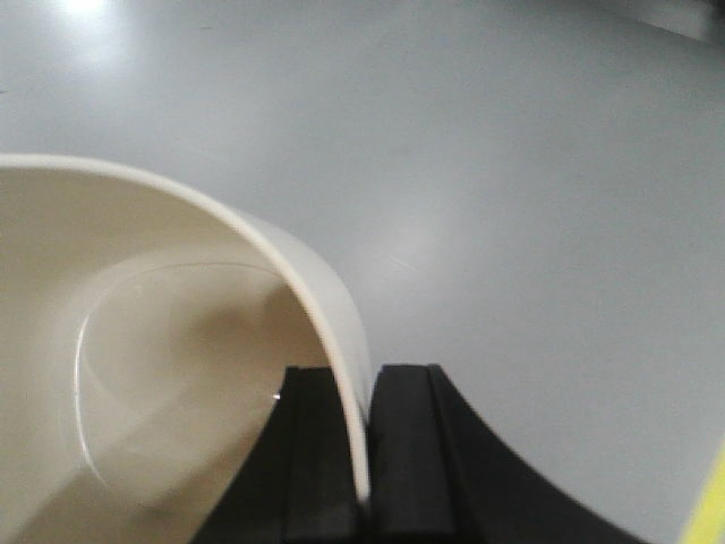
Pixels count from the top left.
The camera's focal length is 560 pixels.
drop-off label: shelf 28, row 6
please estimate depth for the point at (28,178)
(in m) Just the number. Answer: 0.12
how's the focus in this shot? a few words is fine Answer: soft and a bit blurry
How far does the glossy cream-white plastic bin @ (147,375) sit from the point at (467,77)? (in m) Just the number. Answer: 1.89
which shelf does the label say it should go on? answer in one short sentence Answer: it should go on shelf 28.
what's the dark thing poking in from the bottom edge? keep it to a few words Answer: the black gripper
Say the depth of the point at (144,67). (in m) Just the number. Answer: 1.99
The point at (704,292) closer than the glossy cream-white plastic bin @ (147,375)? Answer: no
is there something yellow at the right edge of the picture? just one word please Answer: yes
